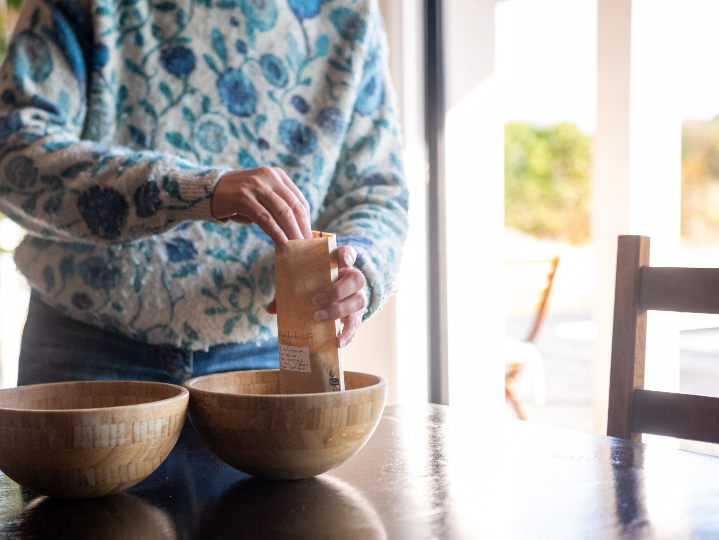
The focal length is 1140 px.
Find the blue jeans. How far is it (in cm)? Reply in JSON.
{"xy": [120, 355], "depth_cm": 181.1}
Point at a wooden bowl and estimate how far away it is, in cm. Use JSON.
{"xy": [80, 434], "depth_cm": 128.7}
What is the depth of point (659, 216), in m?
2.597
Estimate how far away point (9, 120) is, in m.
1.688
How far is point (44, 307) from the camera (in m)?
1.867
